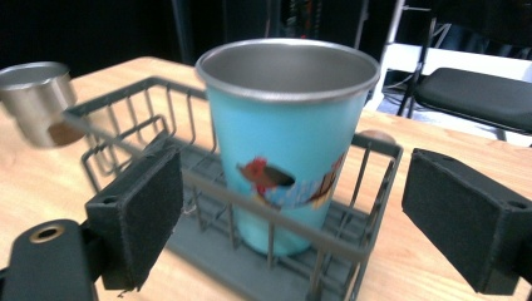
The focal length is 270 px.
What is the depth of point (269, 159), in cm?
12.6
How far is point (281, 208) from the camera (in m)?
0.149
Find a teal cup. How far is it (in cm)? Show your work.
Location: (289, 85)
Edges: (241, 193), (299, 39)
Size in pixels = sqrt((299 - 241)**2 + (193 - 39)**2) = 165 px
Physical size ~ 9.7 cm
Depth = focal length * physical size / size in pixels = 270 * 9.7 / 165 = 15.9 cm
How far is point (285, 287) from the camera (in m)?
0.184
